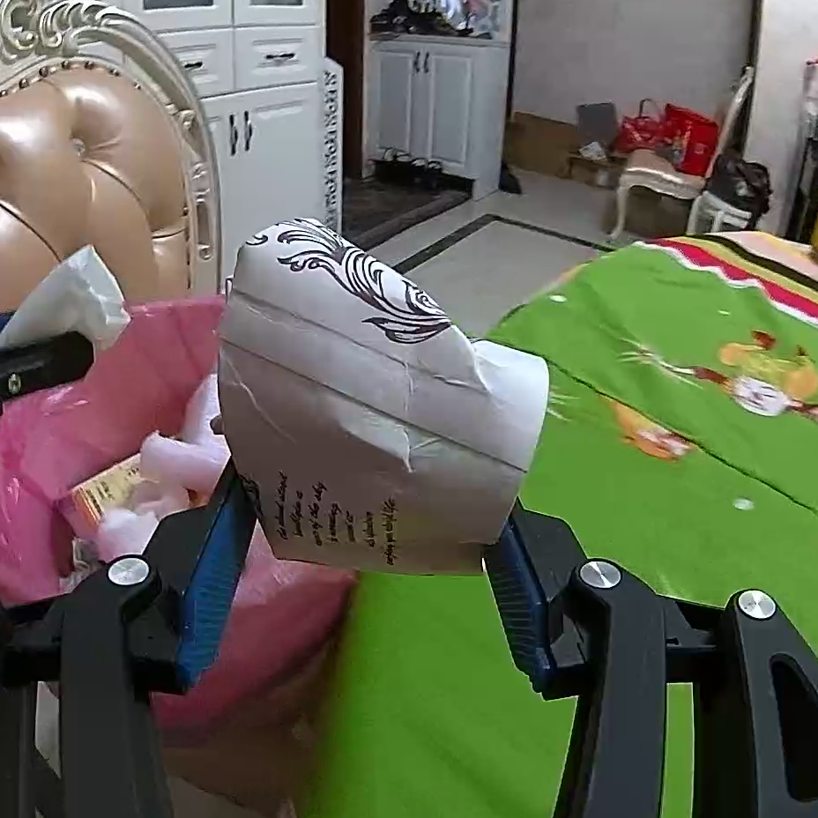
Query: Measure the width of the crumpled white paper bag seen at (369, 407) from the image. A rough figure will do.
Result: approximately 6 cm
Query: Which sits closer to the camera, the green table seen at (757, 478) or the crumpled white paper bag seen at (369, 407), in this frame?
Result: the crumpled white paper bag
